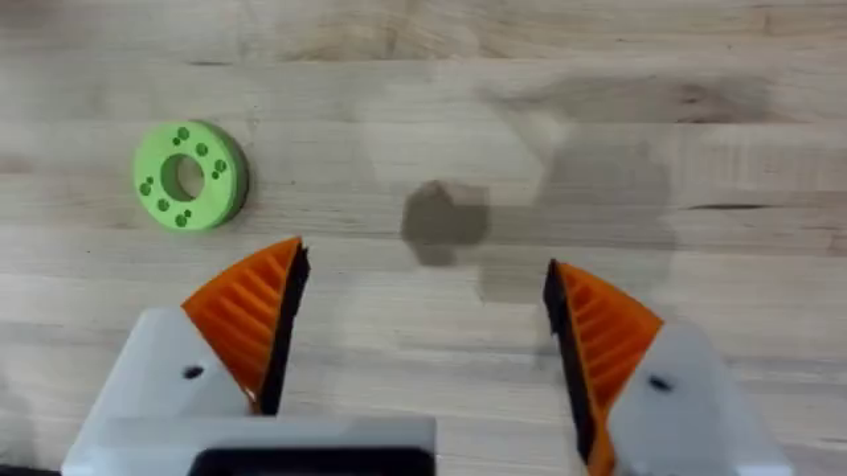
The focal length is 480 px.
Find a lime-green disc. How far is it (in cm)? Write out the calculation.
Position in the image: (180, 140)
Endpoints: (134, 175), (246, 175)
Size in the image = 246 - 134 = 112 px
Real size ≈ 9.0 cm
Distance from the camera = focal length × real size / size in the image = 480 × 9.0 / 112 = 38.6 cm
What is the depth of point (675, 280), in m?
0.365
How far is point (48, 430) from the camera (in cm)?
46.8
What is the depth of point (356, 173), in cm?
38.3
